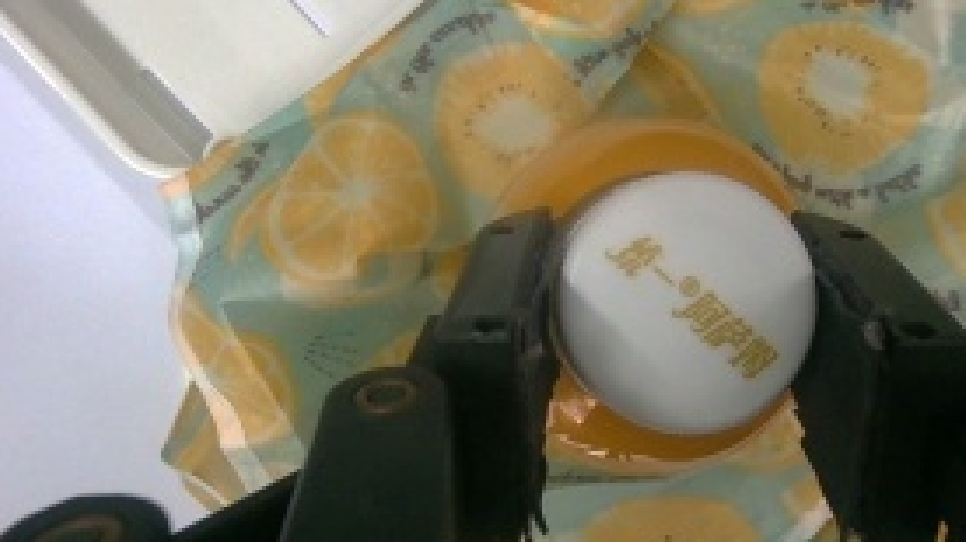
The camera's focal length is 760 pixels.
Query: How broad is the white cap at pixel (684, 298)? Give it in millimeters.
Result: 32 mm wide.
